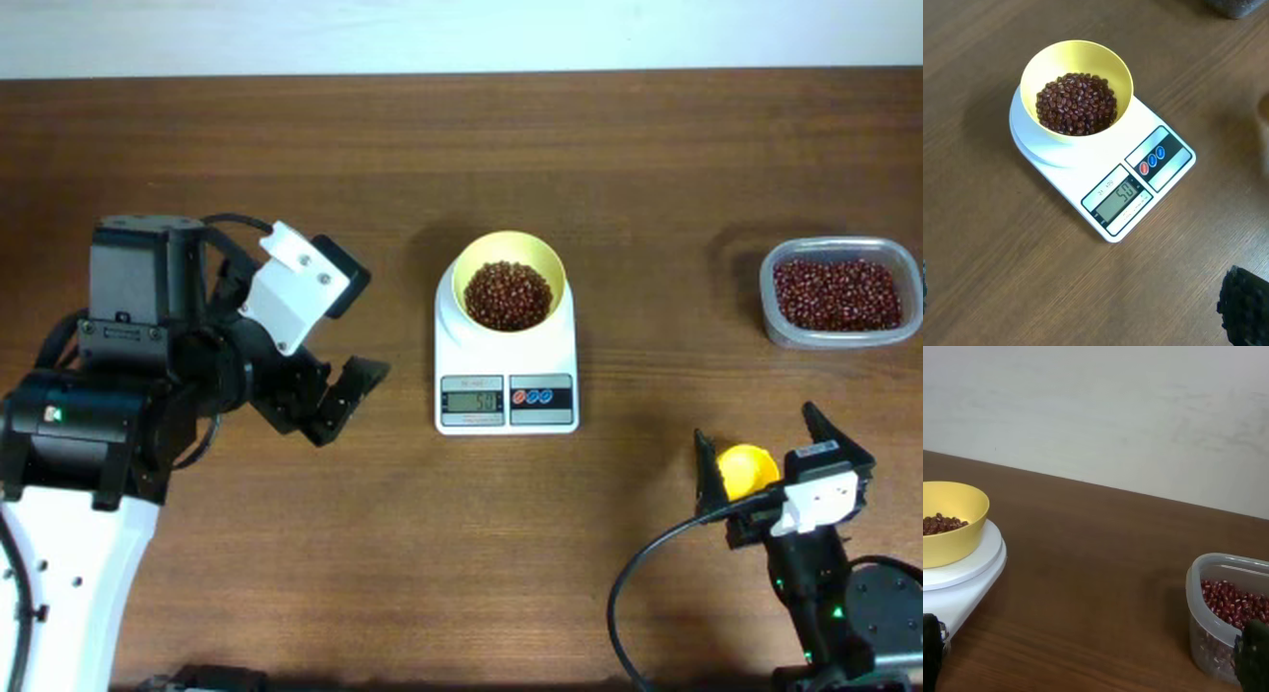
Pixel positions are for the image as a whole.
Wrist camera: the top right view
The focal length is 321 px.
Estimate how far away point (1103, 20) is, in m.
0.48
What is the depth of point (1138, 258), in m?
0.36
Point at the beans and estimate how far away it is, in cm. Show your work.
Position in the image: (1077, 103)
Opposite edges: (1035, 104), (1116, 104)
Size in the image = 1116 − 1035 = 81 px
True size ≈ 9.5 cm
Depth = focal length × true size / size in the image = 321 × 9.5 / 81 = 37.6 cm
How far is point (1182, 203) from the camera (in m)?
0.39
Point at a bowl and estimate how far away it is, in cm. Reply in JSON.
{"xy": [1035, 72], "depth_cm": 36.2}
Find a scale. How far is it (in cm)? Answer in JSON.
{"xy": [1168, 168], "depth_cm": 38.2}
